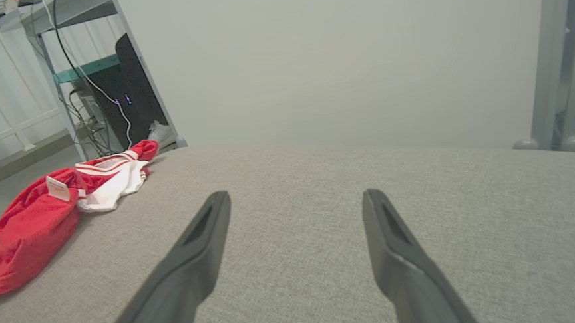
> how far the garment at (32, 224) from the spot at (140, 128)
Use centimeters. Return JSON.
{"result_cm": 156.2}
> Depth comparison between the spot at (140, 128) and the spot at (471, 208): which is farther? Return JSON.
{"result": "spot at (140, 128)"}
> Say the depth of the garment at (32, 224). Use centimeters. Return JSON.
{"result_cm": 36.0}
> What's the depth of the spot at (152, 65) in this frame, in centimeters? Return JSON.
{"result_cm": 100.2}
